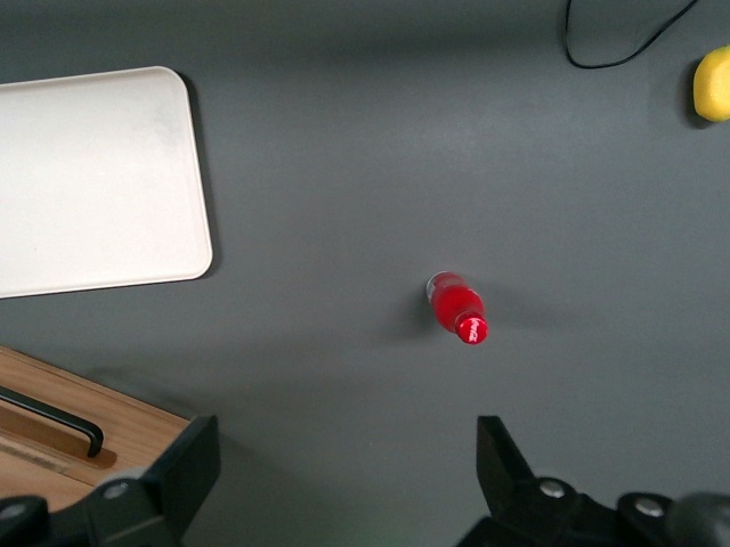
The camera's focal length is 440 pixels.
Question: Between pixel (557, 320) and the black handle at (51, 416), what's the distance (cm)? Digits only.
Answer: 63.0

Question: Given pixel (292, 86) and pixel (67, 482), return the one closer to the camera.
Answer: pixel (67, 482)

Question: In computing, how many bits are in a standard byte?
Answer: A standard byte contains eight bits.

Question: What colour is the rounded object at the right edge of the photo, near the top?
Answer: It is yellow.

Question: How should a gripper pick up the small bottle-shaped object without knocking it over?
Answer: Close the jaws gently around both sides of its body and lift it straight up.

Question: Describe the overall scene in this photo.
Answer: A plain grey surface holds a few spread-out items, including a pale flat tray-like object, a little bottle and a rounded object near a dark cable. A wooden piece with a curved pull sits at the lower left. Dark gripper parts reach in from the bottom edge.

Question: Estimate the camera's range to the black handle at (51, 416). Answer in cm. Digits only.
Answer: 49.3

